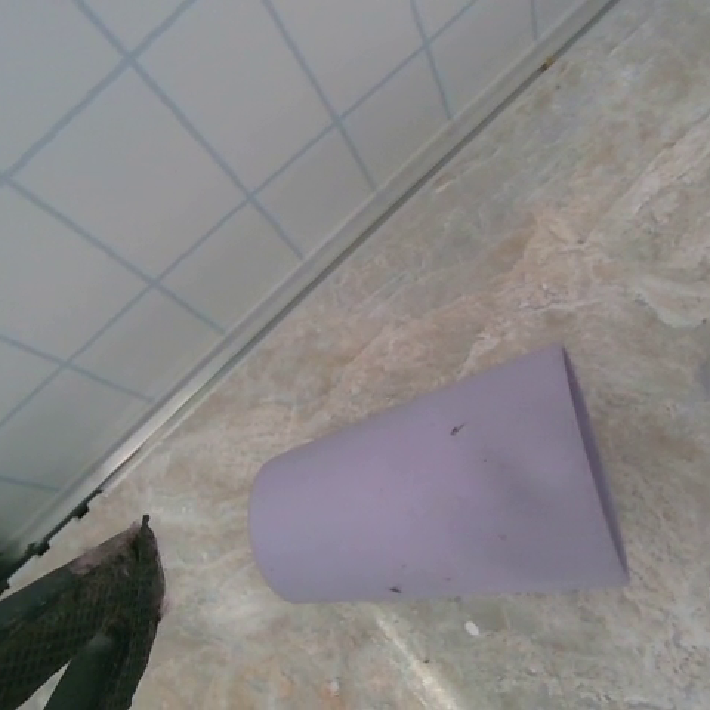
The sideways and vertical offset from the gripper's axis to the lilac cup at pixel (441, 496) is 0.1 centimeters to the right and 4.6 centimeters down.
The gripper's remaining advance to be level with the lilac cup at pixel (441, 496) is 6.8 centimeters.
